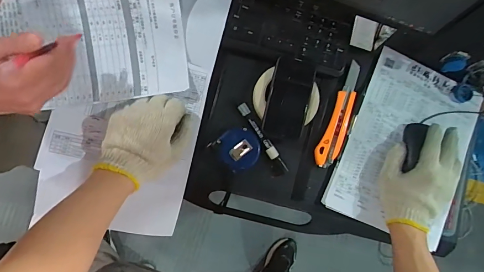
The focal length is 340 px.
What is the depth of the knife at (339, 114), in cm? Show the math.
Opposite edges: (360, 66), (319, 167)
Real span across the line of sight ≈ 18.1 cm
Span in pixels = √((360 − 319)² + (167 − 66)²) = 109 px
Depth = focal length × real span / span in pixels = 340 × 18.1 / 109 = 56.5 cm
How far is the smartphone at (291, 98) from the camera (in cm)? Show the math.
Opposite edges: (297, 60), (278, 139)
Real span across the line of sight ≈ 13.3 cm
Span in pixels = √((297 − 278)² + (139 − 60)²) = 81 px
Depth = focal length × real span / span in pixels = 340 × 13.3 / 81 = 55.8 cm
